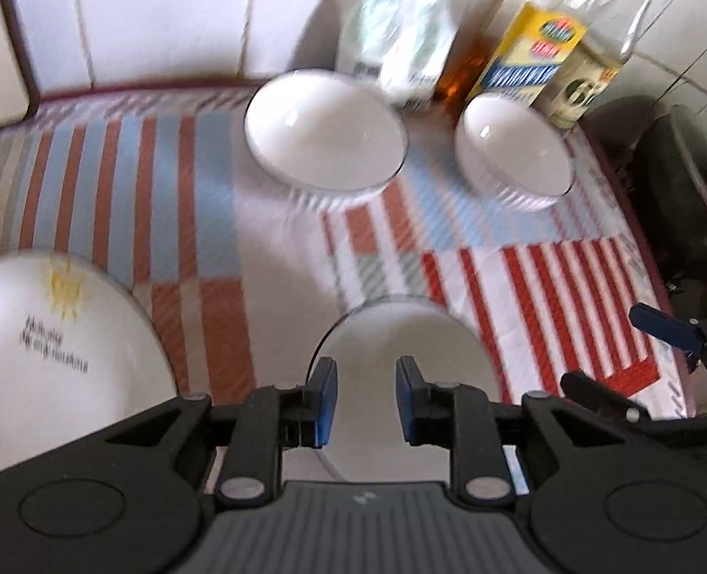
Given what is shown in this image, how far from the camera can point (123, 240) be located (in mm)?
269

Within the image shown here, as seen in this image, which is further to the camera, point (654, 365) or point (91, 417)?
point (654, 365)

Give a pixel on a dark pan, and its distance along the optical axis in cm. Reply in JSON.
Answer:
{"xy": [694, 188], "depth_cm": 36.0}

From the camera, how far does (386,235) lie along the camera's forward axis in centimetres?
32.9

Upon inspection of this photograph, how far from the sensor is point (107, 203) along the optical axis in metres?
0.276

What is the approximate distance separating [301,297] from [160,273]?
10.2 cm

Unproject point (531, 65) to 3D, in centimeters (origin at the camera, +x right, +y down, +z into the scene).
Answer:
(16.4, -20.4, 32.3)

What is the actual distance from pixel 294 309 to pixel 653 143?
0.499 metres

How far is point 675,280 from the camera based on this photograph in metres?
0.455

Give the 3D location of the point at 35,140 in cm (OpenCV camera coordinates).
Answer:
(-28.3, -12.5, 27.4)

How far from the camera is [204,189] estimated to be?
301 millimetres

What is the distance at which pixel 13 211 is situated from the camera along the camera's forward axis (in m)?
0.249

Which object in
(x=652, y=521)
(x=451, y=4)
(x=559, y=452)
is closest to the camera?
(x=652, y=521)

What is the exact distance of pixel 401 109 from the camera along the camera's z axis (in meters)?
0.379

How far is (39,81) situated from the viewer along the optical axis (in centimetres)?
27.9

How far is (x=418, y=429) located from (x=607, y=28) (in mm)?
430

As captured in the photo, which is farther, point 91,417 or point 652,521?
point 91,417

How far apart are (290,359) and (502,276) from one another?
193mm
